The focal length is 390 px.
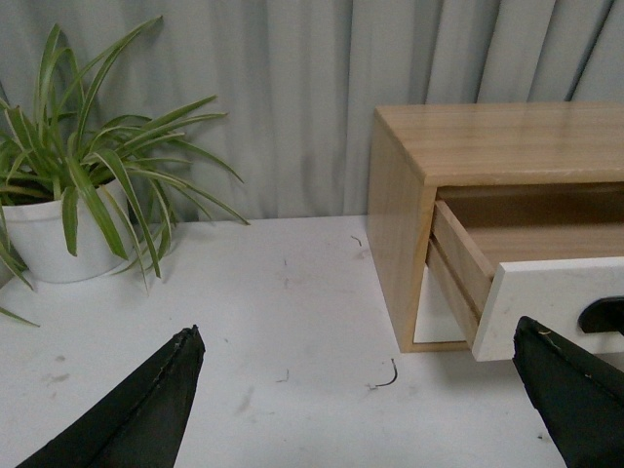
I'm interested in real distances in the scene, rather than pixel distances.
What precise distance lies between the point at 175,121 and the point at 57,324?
0.31 metres

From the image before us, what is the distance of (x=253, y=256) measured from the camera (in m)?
0.58

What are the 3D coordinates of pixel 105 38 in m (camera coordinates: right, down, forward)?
(-0.272, -0.265, 0.508)

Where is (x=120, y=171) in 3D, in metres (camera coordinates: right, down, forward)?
(-0.220, -0.078, 0.444)

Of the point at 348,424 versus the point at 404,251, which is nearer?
the point at 348,424

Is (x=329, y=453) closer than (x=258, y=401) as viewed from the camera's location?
Yes

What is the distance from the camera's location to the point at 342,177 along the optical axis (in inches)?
25.34

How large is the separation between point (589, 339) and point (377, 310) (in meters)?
0.24

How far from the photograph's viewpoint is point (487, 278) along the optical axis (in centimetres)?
24.4

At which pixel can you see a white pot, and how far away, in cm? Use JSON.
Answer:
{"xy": [49, 238], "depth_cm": 47.8}

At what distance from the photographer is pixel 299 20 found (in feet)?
1.68

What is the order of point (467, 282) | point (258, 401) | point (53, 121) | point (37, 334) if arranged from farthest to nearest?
point (53, 121), point (37, 334), point (258, 401), point (467, 282)

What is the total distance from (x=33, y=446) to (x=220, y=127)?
442mm

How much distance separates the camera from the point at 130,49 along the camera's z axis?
0.53 meters

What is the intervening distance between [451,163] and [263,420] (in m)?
0.28

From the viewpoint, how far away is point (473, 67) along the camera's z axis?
21.92 inches

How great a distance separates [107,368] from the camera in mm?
406

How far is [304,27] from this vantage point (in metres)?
0.52
